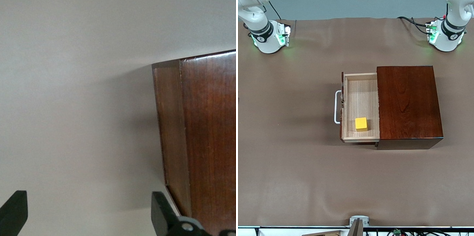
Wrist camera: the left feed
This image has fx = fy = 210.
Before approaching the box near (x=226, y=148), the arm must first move 22 centimeters right and 0 centimeters up.
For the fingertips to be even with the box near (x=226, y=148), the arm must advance 19 centimeters.
